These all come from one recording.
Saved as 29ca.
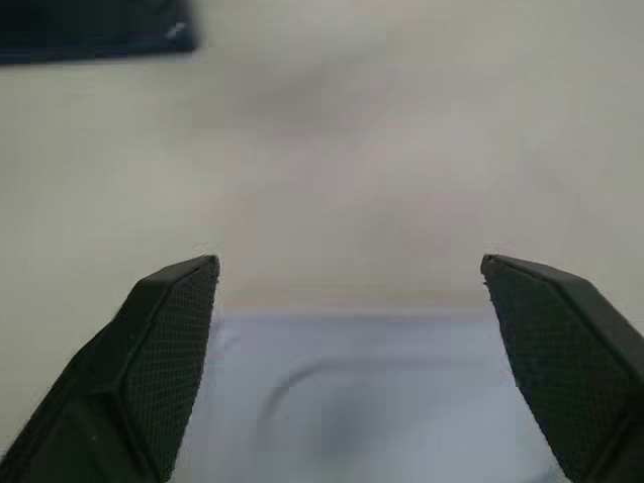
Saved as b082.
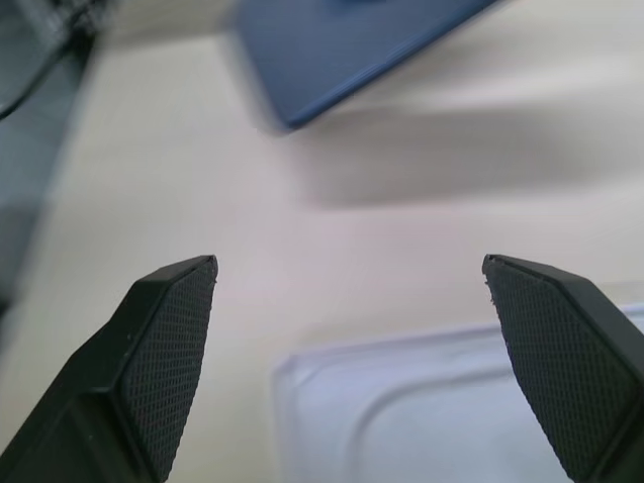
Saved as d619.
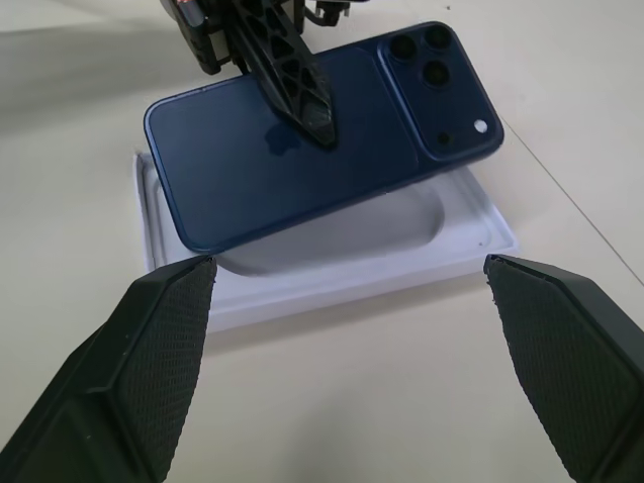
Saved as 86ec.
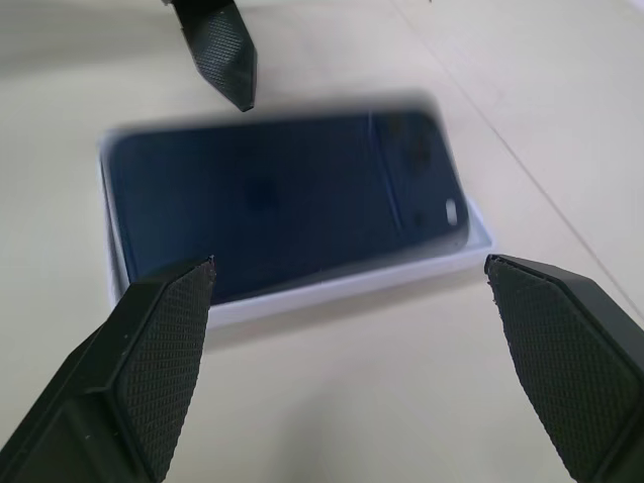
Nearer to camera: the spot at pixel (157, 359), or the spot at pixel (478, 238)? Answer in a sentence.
Between the spot at pixel (157, 359) and the spot at pixel (478, 238), the lens is nearest to the spot at pixel (157, 359).
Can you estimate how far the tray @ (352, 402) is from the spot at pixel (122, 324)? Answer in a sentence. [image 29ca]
The real-world distance between the spot at pixel (122, 324) and the tray @ (352, 402) is approximately 121 millimeters.
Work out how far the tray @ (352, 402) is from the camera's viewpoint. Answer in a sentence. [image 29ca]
The camera is separated from the tray @ (352, 402) by 164 millimeters.
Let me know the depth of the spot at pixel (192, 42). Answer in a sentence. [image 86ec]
The camera's distance to the spot at pixel (192, 42) comes out to 184 millimeters.
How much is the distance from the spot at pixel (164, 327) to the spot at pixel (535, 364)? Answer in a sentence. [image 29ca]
The spot at pixel (535, 364) lies at a distance from the spot at pixel (164, 327) of about 70 millimeters.
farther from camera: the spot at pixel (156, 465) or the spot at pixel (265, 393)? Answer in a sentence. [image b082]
Ranking the spot at pixel (156, 465) and the spot at pixel (265, 393) by depth, the farther comes out as the spot at pixel (265, 393).
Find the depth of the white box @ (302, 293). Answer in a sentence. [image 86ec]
The photo places the white box @ (302, 293) at a depth of 167 millimeters.
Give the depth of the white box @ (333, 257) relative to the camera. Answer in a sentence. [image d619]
The z-distance from the camera to the white box @ (333, 257) is 189 millimeters.
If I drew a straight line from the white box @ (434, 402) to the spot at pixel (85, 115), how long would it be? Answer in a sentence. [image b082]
Going straight from the white box @ (434, 402) to the spot at pixel (85, 115) covers 261 millimeters.
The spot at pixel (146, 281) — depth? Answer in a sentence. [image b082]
The spot at pixel (146, 281) sits 76 millimeters from the camera.
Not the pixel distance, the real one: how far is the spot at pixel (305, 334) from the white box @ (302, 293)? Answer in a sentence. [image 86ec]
The spot at pixel (305, 334) and the white box @ (302, 293) sit about 17 millimeters from each other.
